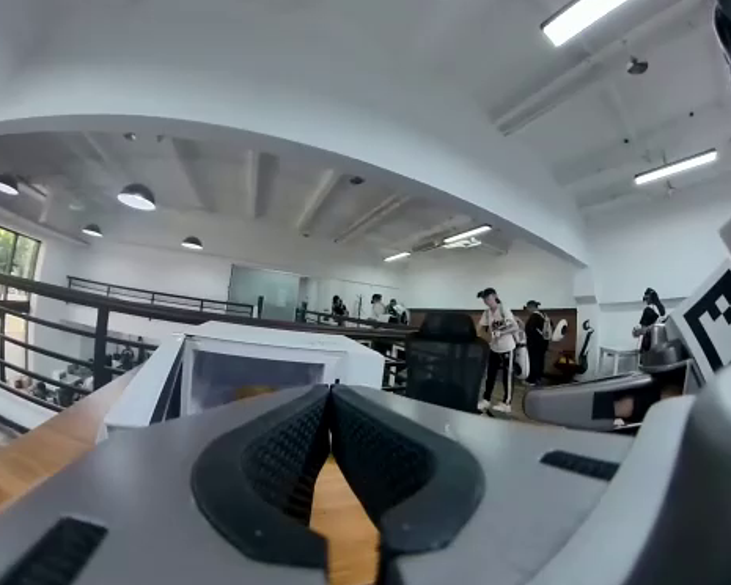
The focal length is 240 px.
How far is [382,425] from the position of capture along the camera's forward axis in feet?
0.257

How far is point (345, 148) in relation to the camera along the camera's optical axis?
1461 mm

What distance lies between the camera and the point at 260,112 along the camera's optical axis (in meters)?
1.192

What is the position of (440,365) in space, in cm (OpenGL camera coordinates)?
(45.5, -43.8, -139.6)

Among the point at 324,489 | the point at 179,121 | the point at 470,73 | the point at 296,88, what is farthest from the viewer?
the point at 470,73

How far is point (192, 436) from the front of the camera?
0.056 metres

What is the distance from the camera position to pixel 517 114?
7.337ft

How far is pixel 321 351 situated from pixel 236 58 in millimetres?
2134

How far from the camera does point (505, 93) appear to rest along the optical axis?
2136 millimetres

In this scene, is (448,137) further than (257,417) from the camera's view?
Yes

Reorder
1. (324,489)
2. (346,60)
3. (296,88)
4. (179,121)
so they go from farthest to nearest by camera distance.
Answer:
1. (346,60)
2. (296,88)
3. (179,121)
4. (324,489)

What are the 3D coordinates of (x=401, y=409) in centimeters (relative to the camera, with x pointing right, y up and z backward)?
(1.5, -4.5, -8.8)

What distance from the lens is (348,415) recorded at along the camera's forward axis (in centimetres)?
9.5

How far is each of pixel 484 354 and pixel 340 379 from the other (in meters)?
1.177

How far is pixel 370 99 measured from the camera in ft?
5.326

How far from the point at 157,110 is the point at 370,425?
1.894 meters

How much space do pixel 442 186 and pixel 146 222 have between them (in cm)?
584.5

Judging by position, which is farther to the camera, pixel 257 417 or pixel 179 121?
pixel 179 121

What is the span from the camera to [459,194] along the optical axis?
1.965 m

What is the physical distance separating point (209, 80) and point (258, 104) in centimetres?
42.0

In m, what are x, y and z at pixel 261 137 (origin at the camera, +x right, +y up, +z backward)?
(-0.640, 0.990, -1.226)

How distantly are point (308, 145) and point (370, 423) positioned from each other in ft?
5.419

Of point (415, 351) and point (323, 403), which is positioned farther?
point (415, 351)
